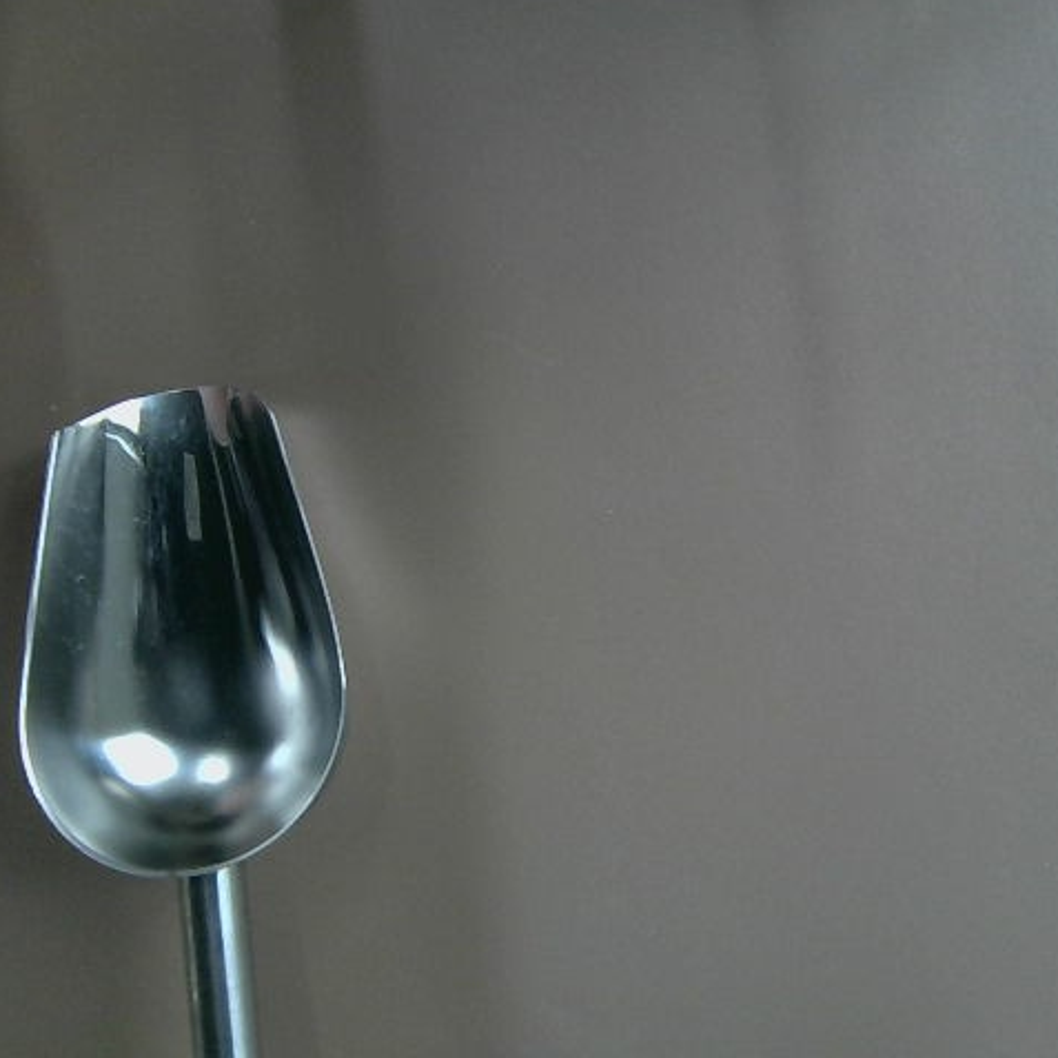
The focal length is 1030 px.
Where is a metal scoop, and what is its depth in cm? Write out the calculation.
Pixel: (182, 670)
Opposite edges: (20, 705), (341, 733)
Span in pixels = √((341 − 20)² + (733 − 705)²) = 322 px
Actual span ≈ 9.3 cm
Distance from the camera = focal length × actual span ÷ span in pixels = 1030 × 9.3 ÷ 322 = 29.7 cm
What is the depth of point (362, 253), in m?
0.330
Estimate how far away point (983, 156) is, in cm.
32.8
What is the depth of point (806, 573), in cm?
33.6
